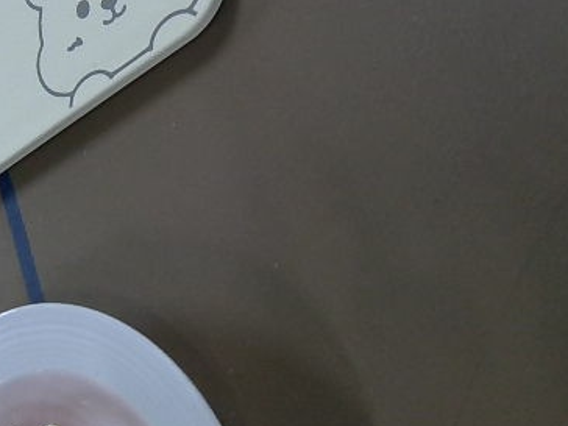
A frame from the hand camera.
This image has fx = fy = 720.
Ranking the spot at pixel (542, 83) and the spot at pixel (294, 39) by distance from the camera, which comes out farther?
the spot at pixel (294, 39)
between the spot at pixel (208, 297) and the spot at pixel (501, 19) which is further from camera
Looks like the spot at pixel (208, 297).
Range to the spot at pixel (457, 356)?
Maybe 25.7 centimetres.
I'd like the distance from the camera to the spot at pixel (401, 56).
28.0 centimetres or so.
What is the depth value of the spot at pixel (301, 95)?
The camera is 29.8 centimetres from the spot at pixel (301, 95).
Report the point-to-point distance between the spot at pixel (542, 83) and the spot at pixel (294, 39).
About 10.0 centimetres apart.
